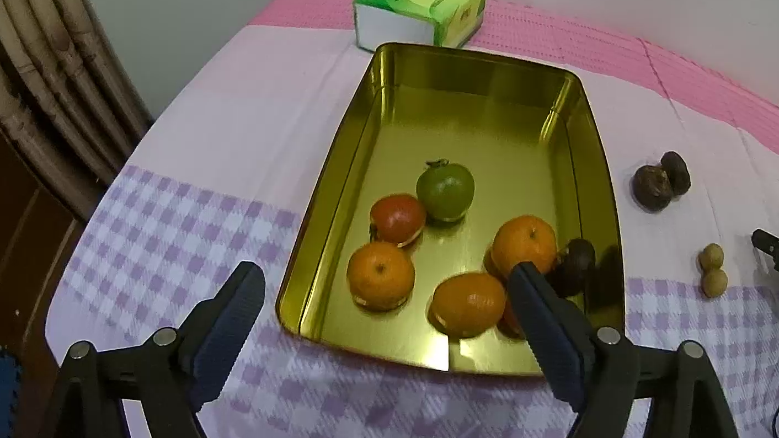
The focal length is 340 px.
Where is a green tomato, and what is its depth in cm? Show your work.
Location: (444, 187)
Edges: (431, 217), (458, 164)
Apparent size = √((458 − 431)² + (217 − 164)²) = 59 px
Physical size ≈ 3.7 cm
Distance = focal length × physical size ÷ apparent size = 340 × 3.7 ÷ 59 = 21.3 cm
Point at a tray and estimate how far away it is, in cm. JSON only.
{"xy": [518, 122], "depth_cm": 27.9}
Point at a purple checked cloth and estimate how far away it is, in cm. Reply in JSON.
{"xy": [160, 244], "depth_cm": 21.7}
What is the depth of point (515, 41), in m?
0.369
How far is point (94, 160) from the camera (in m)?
0.729
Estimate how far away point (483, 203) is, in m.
0.233
